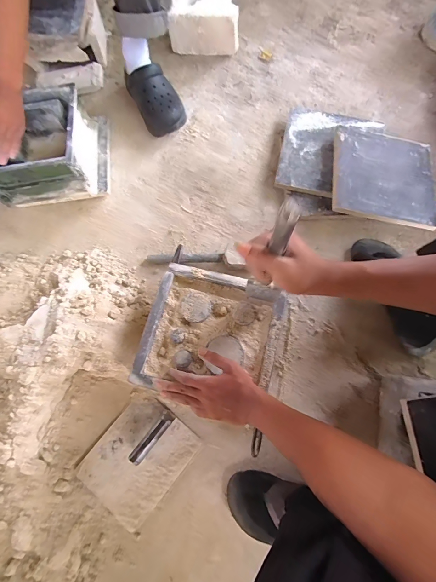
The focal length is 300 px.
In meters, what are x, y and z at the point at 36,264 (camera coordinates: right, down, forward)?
(-0.441, -0.065, 0.718)

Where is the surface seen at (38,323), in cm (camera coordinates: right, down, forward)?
(-36.9, 6.6, 60.8)

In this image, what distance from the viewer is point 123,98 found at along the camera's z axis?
84.6 cm

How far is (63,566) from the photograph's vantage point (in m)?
0.53

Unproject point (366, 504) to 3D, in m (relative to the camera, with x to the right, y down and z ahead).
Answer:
(0.120, 0.172, 0.238)

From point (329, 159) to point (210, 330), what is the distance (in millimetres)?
517

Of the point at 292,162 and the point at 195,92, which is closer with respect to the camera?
the point at 292,162

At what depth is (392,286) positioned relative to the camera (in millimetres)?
350

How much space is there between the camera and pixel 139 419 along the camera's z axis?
0.61m

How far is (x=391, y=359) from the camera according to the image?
62.2cm

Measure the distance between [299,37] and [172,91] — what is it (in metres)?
0.46

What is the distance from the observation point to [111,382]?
0.63 m

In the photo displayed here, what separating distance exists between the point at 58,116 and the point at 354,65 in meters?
0.83

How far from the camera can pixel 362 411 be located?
604 mm

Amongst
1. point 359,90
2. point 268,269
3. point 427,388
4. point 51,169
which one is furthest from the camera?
point 359,90

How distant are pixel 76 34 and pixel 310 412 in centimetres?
104.1

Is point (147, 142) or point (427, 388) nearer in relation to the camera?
point (427, 388)

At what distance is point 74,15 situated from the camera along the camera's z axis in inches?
29.50

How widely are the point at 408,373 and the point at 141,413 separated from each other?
557 mm

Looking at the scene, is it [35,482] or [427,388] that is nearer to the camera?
[427,388]

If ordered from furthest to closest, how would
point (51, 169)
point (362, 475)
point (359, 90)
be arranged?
point (359, 90) > point (51, 169) > point (362, 475)

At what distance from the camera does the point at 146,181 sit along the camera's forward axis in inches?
30.35

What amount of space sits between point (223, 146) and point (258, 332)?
523 millimetres
